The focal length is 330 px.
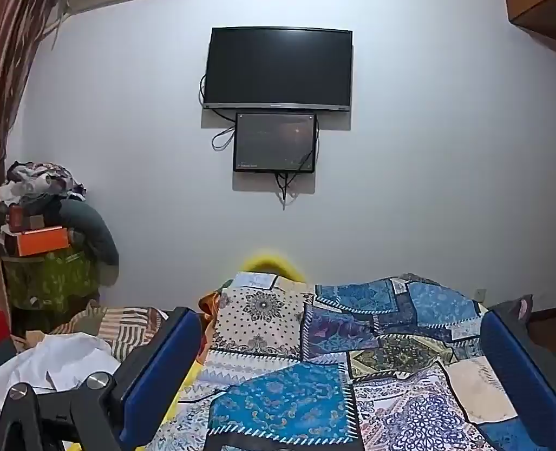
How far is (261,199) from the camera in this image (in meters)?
1.689

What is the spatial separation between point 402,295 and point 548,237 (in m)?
1.518

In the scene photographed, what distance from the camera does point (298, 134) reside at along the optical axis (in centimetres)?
155.8

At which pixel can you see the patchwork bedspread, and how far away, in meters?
[284, 402], 0.489 meters

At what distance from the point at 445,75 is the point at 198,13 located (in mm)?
1432

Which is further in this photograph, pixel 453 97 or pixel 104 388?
pixel 453 97

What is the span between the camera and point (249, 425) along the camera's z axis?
16.62 inches

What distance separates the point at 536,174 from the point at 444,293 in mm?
1377

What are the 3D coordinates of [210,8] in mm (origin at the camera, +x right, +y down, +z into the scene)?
(-430, -1184, 1547)

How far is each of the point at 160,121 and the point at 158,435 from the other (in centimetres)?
157.2

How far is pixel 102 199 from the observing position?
1.716 meters

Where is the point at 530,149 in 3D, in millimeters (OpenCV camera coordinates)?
(1528, -473, 1575)

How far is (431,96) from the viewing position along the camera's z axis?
5.148ft

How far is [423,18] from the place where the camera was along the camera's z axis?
1.502m

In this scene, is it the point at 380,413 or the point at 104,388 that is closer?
the point at 104,388

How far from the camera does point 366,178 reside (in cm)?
165.0

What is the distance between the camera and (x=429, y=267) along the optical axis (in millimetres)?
1713

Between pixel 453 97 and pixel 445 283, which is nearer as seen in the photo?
pixel 453 97
